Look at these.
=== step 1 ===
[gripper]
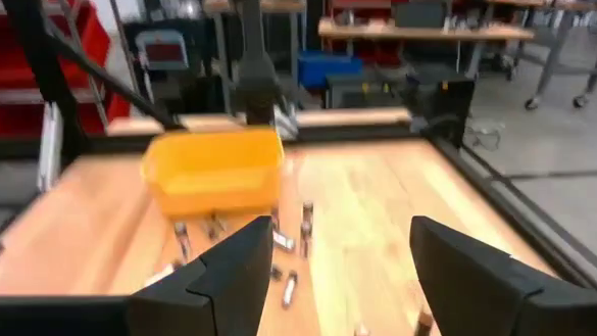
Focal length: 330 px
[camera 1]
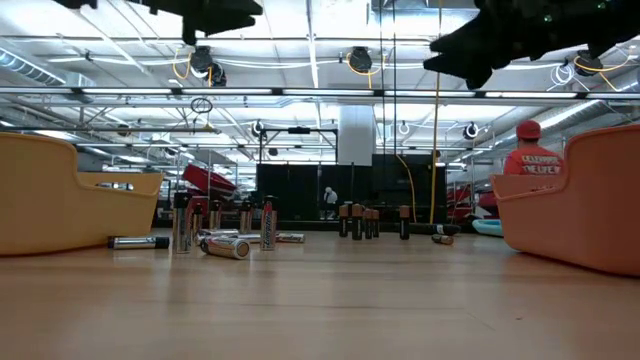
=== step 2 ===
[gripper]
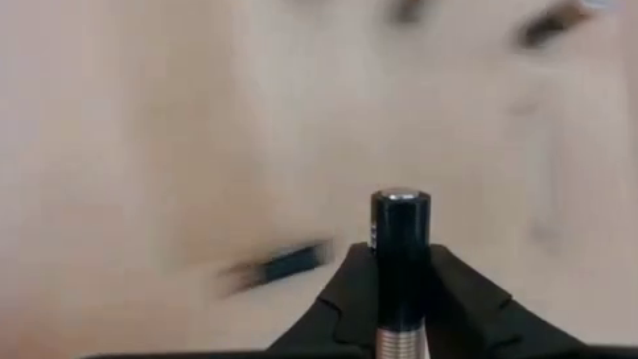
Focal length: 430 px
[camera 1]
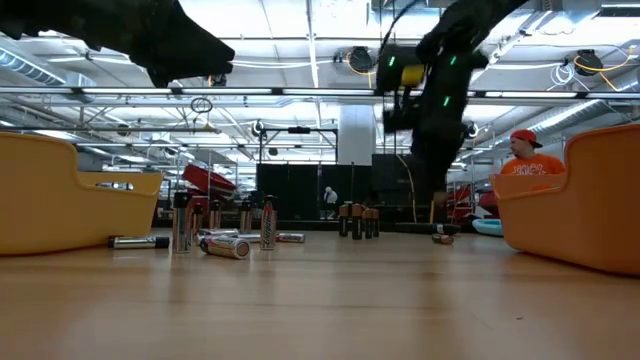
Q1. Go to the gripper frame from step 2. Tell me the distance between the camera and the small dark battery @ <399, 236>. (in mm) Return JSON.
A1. {"estimate_mm": 98}

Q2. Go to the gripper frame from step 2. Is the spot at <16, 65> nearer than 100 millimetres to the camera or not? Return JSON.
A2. {"estimate": false}

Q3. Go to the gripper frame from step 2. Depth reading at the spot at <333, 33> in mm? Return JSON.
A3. {"estimate_mm": 167}

